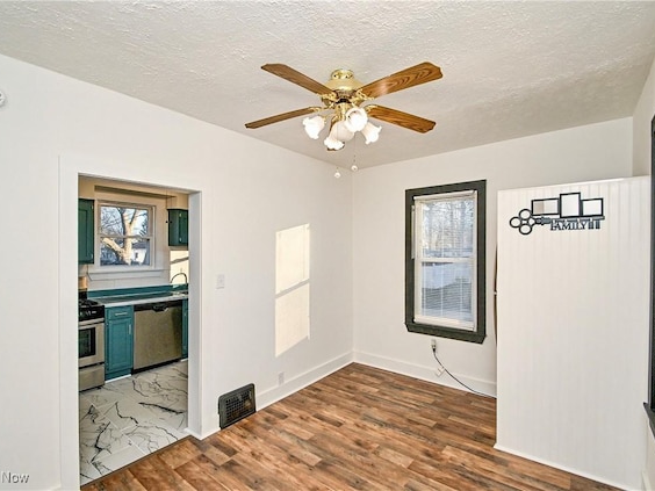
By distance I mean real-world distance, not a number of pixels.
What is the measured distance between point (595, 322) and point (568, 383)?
1.53ft

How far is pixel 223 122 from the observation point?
9.45ft

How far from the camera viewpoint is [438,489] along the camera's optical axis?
86.6 inches

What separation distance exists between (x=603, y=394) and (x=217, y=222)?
308cm

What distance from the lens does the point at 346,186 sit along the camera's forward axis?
14.9ft

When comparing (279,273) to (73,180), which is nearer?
(73,180)

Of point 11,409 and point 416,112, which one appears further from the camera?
point 416,112

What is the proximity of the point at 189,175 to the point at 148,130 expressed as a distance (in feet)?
1.38

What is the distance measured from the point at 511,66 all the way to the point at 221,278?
2584 mm

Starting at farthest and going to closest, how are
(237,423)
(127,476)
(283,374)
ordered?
(283,374) → (237,423) → (127,476)

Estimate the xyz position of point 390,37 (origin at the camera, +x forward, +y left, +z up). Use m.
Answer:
(1.69, -0.31, 1.02)

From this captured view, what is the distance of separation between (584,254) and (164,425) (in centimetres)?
357

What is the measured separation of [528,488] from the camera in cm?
219

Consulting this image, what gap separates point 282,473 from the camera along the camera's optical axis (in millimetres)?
2391

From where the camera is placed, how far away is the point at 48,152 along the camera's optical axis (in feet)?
6.84

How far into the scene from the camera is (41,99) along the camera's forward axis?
80.9 inches

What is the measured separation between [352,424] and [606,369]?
1940mm

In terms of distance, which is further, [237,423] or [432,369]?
[432,369]

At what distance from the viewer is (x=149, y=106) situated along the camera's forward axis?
2.53 meters

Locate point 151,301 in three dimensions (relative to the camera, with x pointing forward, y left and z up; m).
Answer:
(4.44, 2.23, -0.71)

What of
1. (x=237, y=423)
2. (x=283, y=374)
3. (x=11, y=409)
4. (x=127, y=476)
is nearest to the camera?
(x=11, y=409)

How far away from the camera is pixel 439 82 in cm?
216

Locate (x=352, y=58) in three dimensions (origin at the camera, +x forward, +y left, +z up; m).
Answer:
(1.88, -0.14, 1.02)
